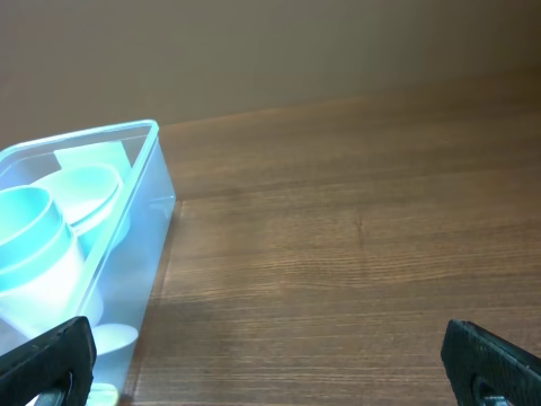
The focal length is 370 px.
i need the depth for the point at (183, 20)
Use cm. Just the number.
53.9
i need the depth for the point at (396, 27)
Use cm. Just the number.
53.3
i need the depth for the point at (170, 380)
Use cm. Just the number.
26.4
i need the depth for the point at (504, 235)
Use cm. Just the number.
31.3
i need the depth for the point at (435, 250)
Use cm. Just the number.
31.3
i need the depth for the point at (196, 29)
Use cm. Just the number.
54.5
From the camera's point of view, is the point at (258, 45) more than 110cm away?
no
